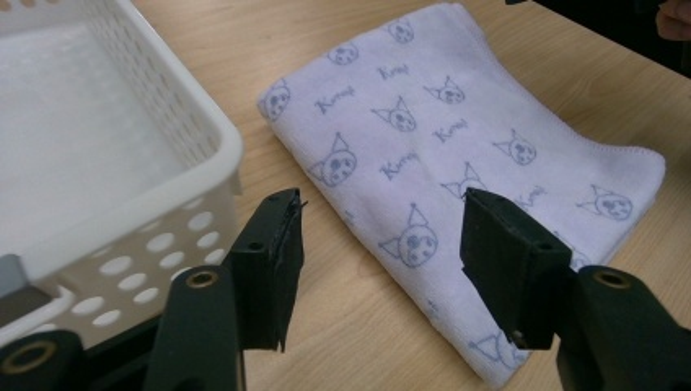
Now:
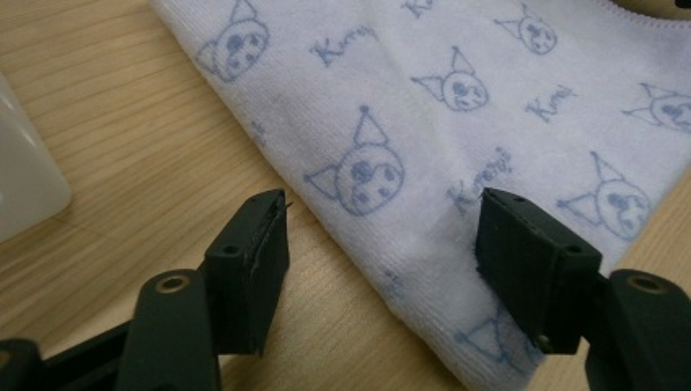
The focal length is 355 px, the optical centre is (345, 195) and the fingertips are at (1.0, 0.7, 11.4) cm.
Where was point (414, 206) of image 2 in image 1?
[444, 261]
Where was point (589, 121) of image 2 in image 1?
[554, 210]
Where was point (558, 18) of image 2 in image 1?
[537, 139]
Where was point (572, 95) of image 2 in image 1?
[544, 193]
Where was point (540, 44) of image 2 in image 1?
[524, 158]
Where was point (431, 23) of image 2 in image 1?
[451, 146]
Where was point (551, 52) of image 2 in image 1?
[531, 163]
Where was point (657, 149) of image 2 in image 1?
[596, 230]
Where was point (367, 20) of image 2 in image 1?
[412, 148]
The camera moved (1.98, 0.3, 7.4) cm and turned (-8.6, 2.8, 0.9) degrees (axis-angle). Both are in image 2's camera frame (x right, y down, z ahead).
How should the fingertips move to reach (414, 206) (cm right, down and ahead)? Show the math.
Same point in image 1: (444, 261)
Lens distortion: small
Without the rotation = (444, 261) rotated by (8.6, -2.8, -0.9) degrees = (425, 205)
Disparity in x = 425 − 414 = 11 px
Pixels from centre = 425 − 345 = 80 px
Depth = (focal length × move right − pixels from centre × move ahead) / disparity = (355 × 1.98 − 80 × 7.4) / 11 = (702.9 − 592) / 11 = 110.9 / 11 = 10.1 cm
Right of the camera = (x − centre x) × depth / focal length = (414 − 345) × 10.1 / 355 = 2.0 cm
Down from the camera = (y − centre y) × depth / focal length = (206 − 195) × 10.1 / 355 = 0.3 cm
From the fingertips = (right, down, depth) − fingertips = (2.0, 0.3, 10.1) − (1.0, 0.7, 11.4) = (1.0, -0.4, -1.3) cm
Would closing now pinch that exact spot? yes
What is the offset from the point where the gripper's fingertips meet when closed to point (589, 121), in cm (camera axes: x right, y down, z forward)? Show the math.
Same point in image 1: (554, 210)
Lens distortion: small
Without the rotation = (554, 210) rotated by (8.6, -2.8, -0.9) degrees = (532, 154)
Disparity in x = 532 − 589 = -57 px
Pixels from centre = 532 − 345 = 187 px
Depth = (focal length × move right − pixels from centre × move ahead) / disparity = (355 × 1.98 − 187 × 7.4) / (-57) = (702.9 − 1383.8) / (-57) = -680.9 / (-57) = 11.9 cm
Right of the camera = (x − centre x) × depth / focal length = (589 − 345) × 11.9 / 355 = 8.2 cm
Down from the camera = (y − centre y) × depth / focal length = (121 − 195) × 11.9 / 355 = -2.5 cm
From the fingertips = (right, down, depth) − fingertips = (8.2, -2.5, 11.9) − (1.0, 0.7, 11.4) = (7.2, -3.2, 0.5) cm
Would closing now pinch that exact spot? no
